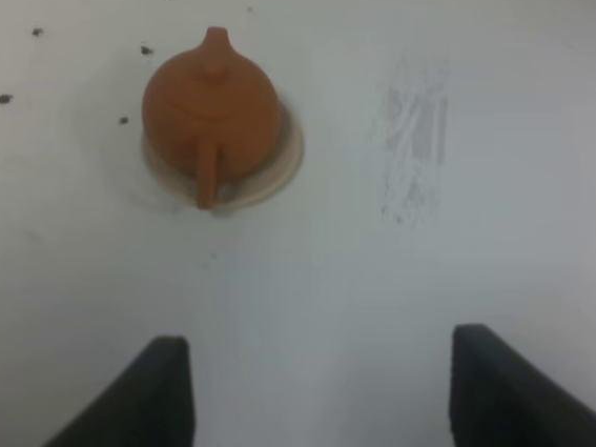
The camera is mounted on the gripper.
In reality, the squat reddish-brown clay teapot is 3.3 in wide.
